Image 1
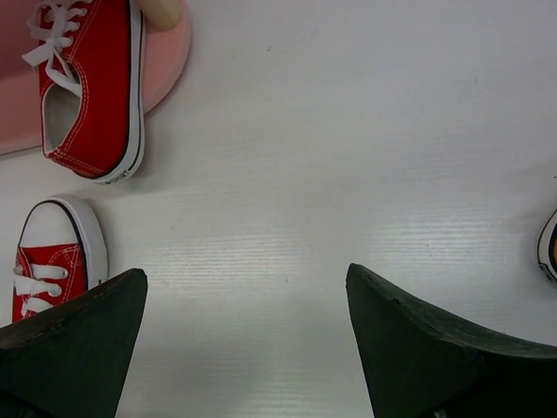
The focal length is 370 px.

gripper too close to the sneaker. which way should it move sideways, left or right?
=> Right.
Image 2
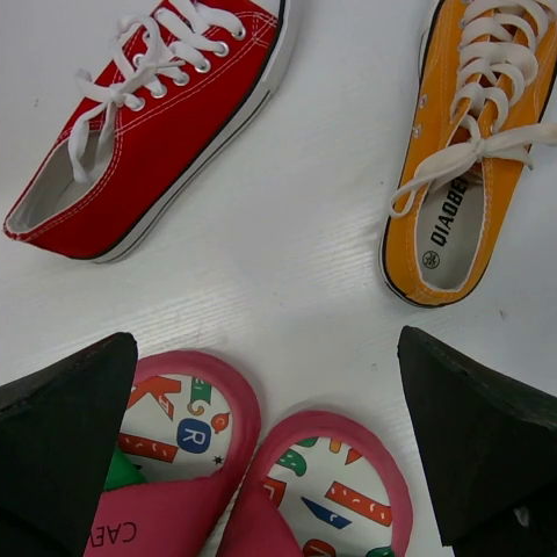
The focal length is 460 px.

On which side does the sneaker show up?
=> Left.
